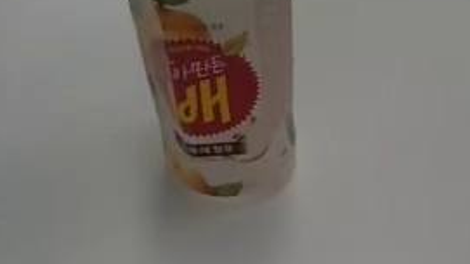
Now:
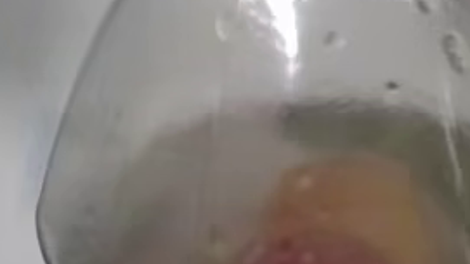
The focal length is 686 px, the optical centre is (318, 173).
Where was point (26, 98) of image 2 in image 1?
out of view
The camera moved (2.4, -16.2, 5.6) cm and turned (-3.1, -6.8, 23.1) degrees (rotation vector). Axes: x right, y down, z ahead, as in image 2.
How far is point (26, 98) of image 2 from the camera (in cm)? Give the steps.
Match in image 1: out of view, so can't triangulate
Depth ≈ 49.6 cm
